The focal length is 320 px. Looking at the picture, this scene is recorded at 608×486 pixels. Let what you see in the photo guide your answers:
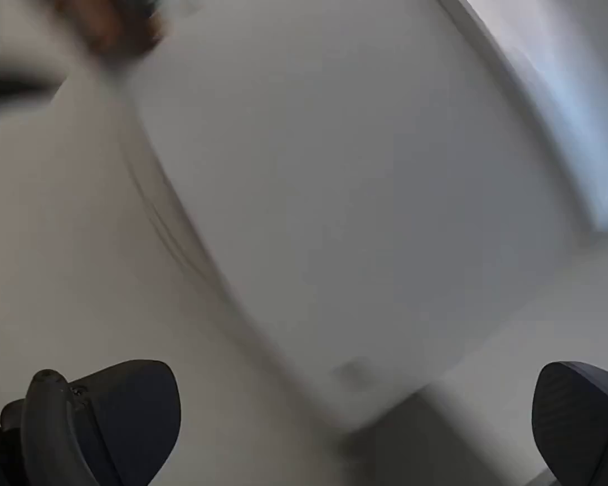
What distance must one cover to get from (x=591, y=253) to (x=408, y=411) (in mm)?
1404

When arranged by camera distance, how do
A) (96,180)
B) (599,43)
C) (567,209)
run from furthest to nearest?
(567,209)
(599,43)
(96,180)

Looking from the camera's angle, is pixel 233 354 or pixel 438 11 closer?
pixel 233 354

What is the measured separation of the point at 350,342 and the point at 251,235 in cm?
67.4

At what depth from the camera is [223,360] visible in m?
0.947

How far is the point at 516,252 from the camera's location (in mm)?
1404

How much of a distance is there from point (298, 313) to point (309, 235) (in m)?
0.361

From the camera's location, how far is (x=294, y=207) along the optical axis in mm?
1442

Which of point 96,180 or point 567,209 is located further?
point 567,209

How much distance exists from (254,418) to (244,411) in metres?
0.045

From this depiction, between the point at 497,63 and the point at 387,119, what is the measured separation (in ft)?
2.566

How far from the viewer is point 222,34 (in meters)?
1.456

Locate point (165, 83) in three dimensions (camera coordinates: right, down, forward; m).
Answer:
(-0.776, -0.822, 1.463)

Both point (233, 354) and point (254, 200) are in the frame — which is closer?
point (233, 354)

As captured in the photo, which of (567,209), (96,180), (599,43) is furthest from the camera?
(567,209)

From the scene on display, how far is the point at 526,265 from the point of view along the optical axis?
1401 mm

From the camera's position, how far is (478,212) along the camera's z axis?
1414 millimetres

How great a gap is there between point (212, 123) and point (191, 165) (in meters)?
0.224

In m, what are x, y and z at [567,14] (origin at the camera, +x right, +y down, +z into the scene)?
(1.378, -1.234, 0.970)

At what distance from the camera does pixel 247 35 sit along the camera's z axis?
1.452 meters

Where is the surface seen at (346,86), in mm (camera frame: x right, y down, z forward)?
(196, -781, 1440)

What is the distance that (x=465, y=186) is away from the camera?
1417mm

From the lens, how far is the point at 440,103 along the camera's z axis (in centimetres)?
142.6
